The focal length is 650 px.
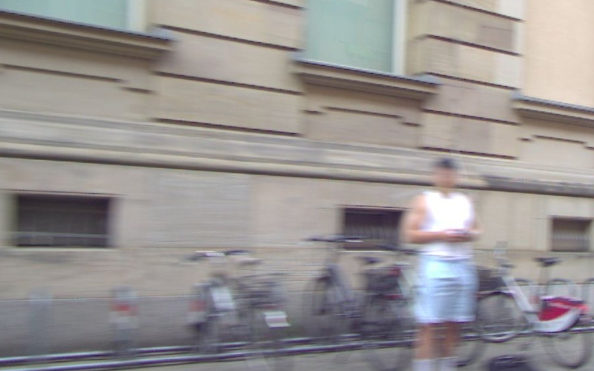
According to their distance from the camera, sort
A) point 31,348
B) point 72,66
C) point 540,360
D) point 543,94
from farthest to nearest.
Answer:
point 543,94, point 72,66, point 540,360, point 31,348

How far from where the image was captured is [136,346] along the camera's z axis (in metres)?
6.27

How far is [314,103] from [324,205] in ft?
3.91

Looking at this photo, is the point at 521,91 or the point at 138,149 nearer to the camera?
the point at 138,149

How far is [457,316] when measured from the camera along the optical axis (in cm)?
519

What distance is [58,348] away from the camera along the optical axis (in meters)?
6.11

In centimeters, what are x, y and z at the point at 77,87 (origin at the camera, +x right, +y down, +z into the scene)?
(-209, -89, 663)

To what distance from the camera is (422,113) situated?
328 inches

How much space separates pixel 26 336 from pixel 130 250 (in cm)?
115

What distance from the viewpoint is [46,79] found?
6.57 meters

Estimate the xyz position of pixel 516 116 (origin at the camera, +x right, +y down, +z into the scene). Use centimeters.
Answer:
(311, -93, 898)

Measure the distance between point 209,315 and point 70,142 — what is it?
204 centimetres

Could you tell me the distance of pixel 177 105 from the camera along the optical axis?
22.8 feet

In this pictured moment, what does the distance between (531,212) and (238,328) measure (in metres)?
4.95

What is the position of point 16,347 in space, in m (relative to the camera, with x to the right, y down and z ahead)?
(-2.47, 1.39, 5.96)

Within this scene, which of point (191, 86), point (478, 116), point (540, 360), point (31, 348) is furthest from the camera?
point (478, 116)

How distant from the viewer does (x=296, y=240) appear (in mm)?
7254

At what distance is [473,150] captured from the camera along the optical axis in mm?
8663

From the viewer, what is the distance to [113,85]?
22.3ft

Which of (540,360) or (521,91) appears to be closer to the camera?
(540,360)

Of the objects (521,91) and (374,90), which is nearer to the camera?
(374,90)

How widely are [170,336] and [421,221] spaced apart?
9.54 feet

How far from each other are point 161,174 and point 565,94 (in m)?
6.23
